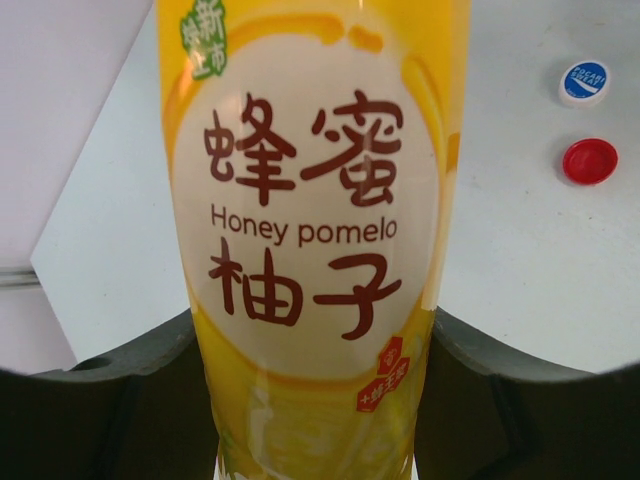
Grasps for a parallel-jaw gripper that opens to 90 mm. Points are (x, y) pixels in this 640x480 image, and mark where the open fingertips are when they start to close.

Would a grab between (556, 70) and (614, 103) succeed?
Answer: Yes

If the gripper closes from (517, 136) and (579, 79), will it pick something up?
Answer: No

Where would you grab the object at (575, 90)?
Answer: [[542, 88], [629, 84]]

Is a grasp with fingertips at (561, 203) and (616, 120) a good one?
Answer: Yes

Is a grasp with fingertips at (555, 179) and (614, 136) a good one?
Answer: Yes

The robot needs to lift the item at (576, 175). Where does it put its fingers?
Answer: [[547, 155], [633, 172]]

